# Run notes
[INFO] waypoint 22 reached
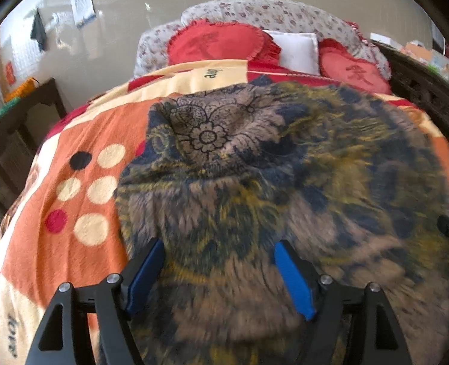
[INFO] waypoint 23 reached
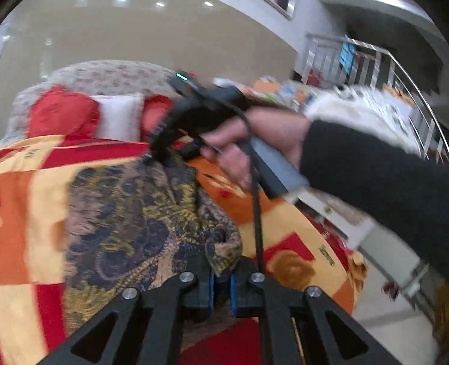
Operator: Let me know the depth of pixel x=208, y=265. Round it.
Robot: ~9 cm
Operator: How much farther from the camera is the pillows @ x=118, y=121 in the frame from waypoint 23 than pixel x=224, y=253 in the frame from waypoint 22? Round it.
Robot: 59 cm
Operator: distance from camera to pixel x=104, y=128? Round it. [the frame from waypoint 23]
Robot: ~65 cm
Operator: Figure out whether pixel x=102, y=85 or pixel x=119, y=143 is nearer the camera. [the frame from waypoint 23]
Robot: Pixel x=119, y=143
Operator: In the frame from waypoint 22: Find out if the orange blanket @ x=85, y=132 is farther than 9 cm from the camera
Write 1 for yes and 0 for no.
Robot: 1
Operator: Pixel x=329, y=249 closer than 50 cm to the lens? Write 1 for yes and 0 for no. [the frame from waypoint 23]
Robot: 1
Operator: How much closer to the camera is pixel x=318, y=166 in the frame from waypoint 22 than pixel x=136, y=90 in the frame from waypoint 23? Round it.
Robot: 68 cm
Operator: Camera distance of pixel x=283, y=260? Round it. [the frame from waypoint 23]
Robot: ~33 cm
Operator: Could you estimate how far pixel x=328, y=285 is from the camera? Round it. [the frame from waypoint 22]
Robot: ~6 cm
